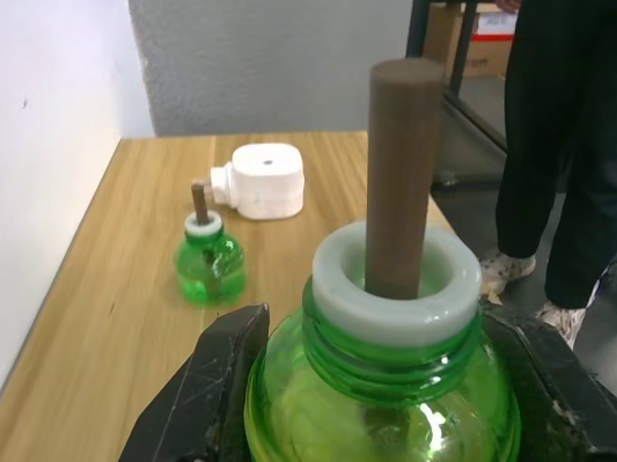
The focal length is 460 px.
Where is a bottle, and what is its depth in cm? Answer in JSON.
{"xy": [382, 417], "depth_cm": 6.4}
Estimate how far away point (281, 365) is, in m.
0.072
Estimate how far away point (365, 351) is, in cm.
6.1
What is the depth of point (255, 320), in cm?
8.1
